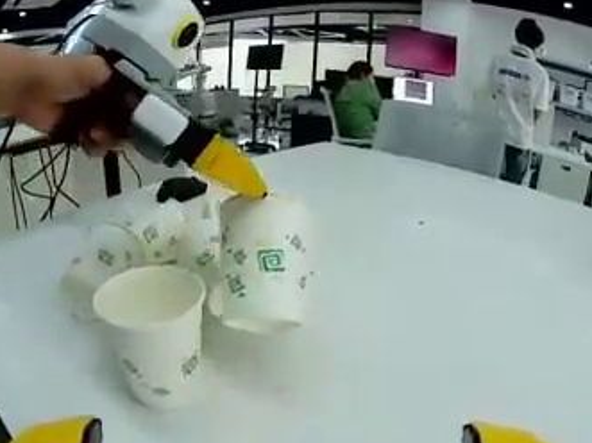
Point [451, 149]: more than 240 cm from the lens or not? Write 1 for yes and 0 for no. 0
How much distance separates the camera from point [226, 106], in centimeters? 485.1 cm
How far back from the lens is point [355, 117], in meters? 2.354 m
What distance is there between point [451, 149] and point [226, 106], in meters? 4.221 m
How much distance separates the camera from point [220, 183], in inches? 9.2 in
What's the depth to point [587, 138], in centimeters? 370.4 cm
